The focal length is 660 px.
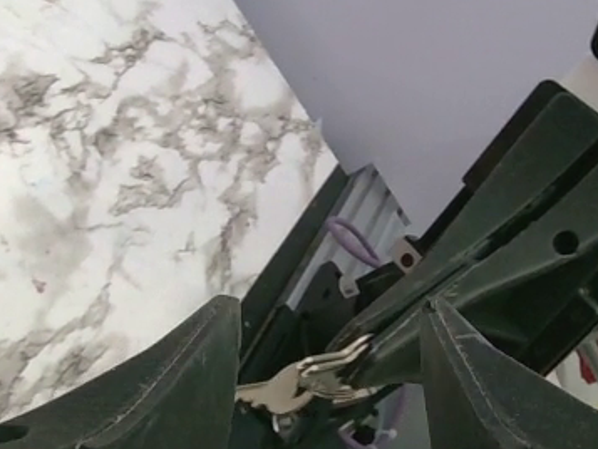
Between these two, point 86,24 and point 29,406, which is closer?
point 29,406

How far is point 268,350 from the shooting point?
0.518 meters

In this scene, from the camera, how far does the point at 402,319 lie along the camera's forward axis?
0.187 m

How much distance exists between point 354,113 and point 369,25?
10.3cm

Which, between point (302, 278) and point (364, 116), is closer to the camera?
point (302, 278)

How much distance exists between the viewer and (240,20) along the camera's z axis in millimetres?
695

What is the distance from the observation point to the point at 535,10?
0.648 m

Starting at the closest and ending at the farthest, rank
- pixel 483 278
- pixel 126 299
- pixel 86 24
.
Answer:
pixel 483 278 < pixel 126 299 < pixel 86 24

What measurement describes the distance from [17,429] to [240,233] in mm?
470

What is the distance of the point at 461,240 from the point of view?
0.204 metres

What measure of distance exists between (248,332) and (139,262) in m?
0.109

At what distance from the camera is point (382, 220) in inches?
30.80

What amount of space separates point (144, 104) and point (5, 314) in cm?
21.5

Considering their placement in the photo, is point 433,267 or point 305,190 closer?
point 433,267

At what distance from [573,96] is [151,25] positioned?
0.428 metres

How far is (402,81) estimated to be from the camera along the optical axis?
72.7 cm

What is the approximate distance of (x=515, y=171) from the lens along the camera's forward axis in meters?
0.214

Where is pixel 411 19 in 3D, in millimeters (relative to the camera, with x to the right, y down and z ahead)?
(120, -218, 690)

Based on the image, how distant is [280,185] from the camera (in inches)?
24.86

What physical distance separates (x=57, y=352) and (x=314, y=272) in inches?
11.25

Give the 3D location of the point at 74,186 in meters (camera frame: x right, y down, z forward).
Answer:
(-0.142, -0.024, 0.431)

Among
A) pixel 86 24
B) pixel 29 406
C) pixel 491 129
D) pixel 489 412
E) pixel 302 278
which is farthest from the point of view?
pixel 491 129

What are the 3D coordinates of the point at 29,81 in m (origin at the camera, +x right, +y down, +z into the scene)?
(-0.172, -0.092, 0.437)
